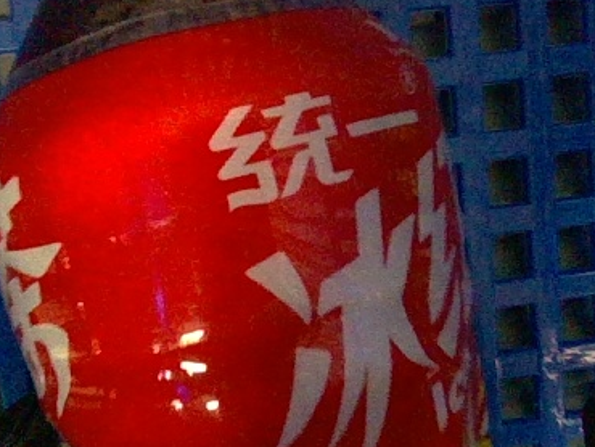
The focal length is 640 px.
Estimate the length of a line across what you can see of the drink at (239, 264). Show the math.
True size ≈ 5.5 cm
Opposite edges: (5, 298), (460, 232)
Size in pixels = √((460 − 5)² + (298 − 232)²) = 460 px
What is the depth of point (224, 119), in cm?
6.2
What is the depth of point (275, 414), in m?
0.066
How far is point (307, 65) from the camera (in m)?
0.065
